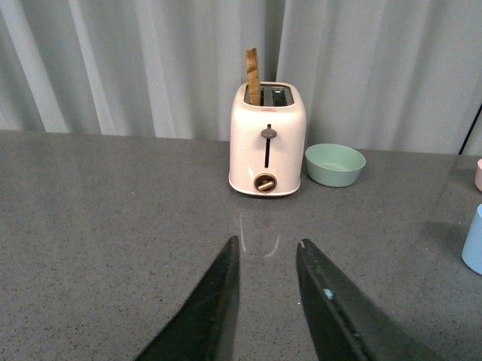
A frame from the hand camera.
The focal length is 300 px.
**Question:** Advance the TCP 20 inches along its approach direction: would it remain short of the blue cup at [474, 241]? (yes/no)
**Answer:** no

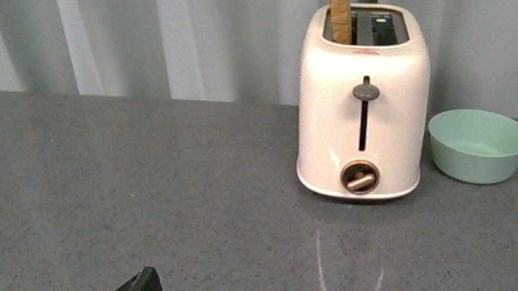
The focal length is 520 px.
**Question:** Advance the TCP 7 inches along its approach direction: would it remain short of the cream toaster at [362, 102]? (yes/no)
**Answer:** yes

